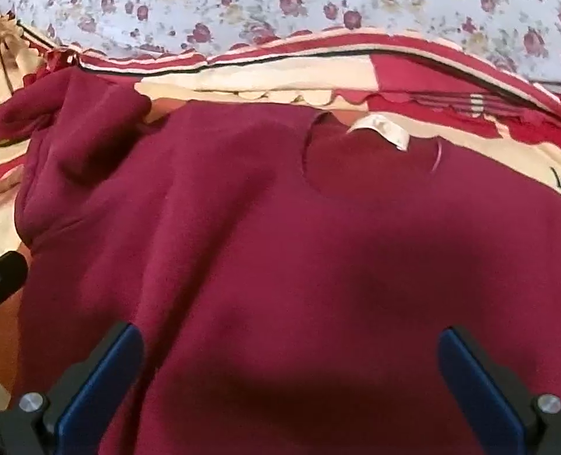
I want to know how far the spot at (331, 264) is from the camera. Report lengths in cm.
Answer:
19.0
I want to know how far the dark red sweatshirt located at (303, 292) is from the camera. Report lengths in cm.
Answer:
18.0
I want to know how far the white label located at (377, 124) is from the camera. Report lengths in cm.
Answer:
25.3
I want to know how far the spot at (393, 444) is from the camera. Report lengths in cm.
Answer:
12.6
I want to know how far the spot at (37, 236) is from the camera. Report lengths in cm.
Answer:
20.1
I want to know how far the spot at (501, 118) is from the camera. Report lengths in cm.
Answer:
28.9
